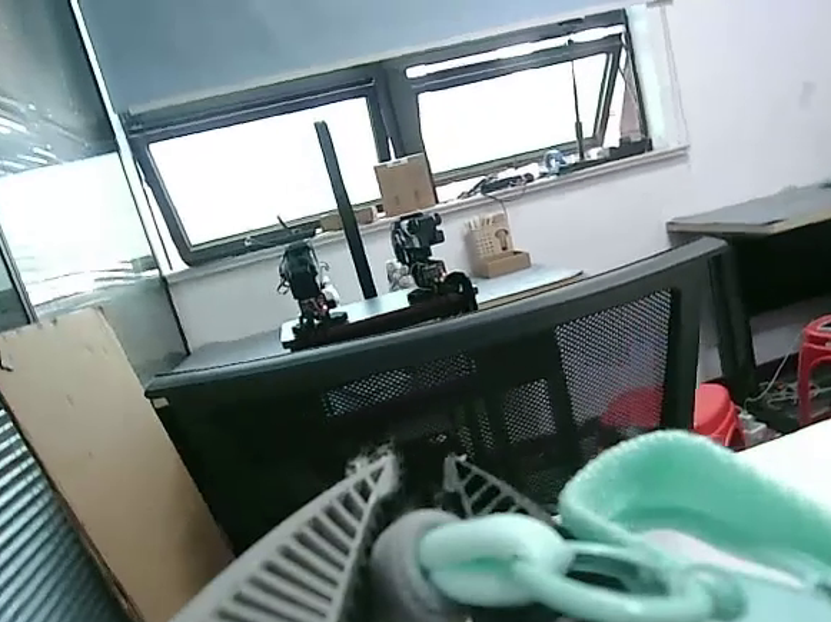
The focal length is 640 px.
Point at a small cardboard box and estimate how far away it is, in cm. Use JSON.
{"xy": [405, 179], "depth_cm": 218.9}
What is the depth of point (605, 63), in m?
2.355
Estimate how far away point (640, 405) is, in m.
0.585
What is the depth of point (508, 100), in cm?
233.2
